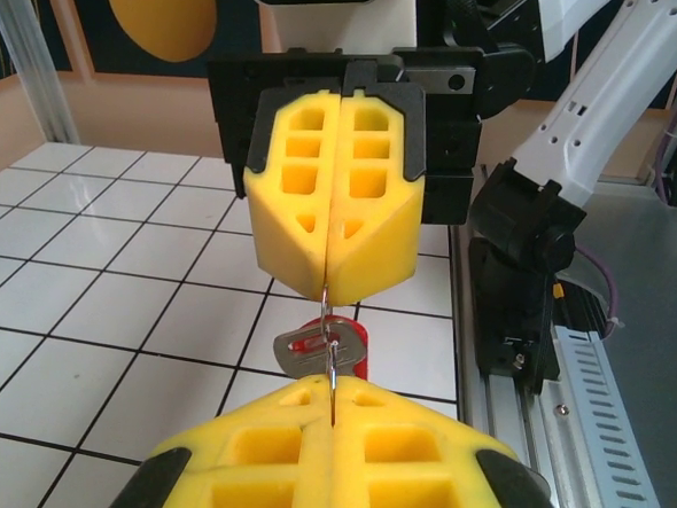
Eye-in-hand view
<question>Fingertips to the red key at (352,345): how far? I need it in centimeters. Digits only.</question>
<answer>3.2</answer>
